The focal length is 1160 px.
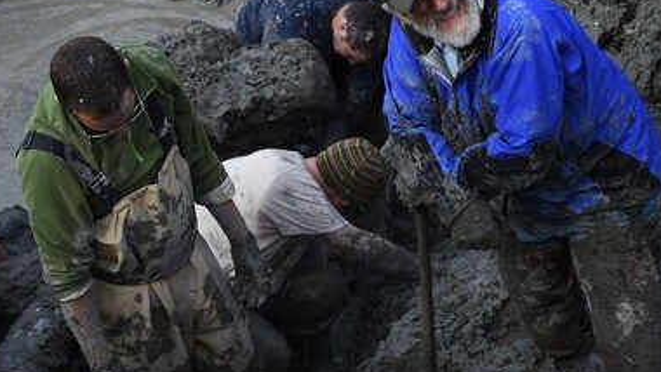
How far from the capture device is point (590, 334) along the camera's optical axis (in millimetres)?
4836

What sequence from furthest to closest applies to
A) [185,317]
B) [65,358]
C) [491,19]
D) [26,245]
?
[26,245] > [65,358] > [185,317] > [491,19]

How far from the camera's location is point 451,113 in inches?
159

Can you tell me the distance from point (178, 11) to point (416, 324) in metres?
3.49

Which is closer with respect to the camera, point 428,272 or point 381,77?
point 428,272

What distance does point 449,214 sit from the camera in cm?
416

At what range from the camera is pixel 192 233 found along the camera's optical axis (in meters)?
4.30

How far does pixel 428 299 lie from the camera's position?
4.59m

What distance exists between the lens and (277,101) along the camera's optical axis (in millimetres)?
5629

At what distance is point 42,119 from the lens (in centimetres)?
380

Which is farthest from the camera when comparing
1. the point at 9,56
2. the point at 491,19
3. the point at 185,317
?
the point at 9,56

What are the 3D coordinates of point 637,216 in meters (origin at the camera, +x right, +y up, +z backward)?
(1.07, -0.11, -4.08)

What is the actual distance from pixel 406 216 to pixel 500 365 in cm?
124

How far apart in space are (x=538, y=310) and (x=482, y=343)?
488 mm

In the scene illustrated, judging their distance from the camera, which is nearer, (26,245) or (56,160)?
(56,160)

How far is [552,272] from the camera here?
14.7 feet

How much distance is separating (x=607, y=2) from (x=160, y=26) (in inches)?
122

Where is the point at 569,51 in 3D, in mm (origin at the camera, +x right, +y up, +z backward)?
(757, 427, -3715)

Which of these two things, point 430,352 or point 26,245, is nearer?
point 430,352

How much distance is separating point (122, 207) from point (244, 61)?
2.00 meters

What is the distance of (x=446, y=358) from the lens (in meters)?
5.08

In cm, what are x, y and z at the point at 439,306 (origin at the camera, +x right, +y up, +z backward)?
(50, -55, -533)

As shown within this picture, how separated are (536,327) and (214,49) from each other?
236 cm
